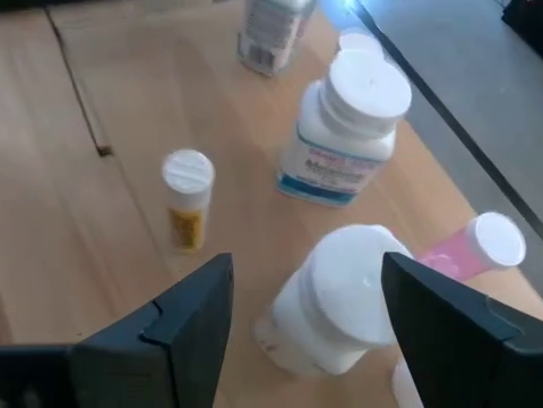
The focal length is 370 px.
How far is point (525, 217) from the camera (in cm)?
158.8
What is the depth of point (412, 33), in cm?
201.6
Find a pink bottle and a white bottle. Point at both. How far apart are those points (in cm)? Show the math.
Pink bottle: pixel (483, 248), depth: about 16.2 cm
White bottle: pixel (355, 103), depth: about 15.0 cm
Difference in the image plane: about 8.5 cm
Depth difference = 16.2 - 15.0 = 1.2 cm
Distance = sqrt(difference in the image plane^2 + depth difference^2) = sqrt(8.5^2 + 1.2^2) = 8.6 cm
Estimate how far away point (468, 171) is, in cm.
164.0
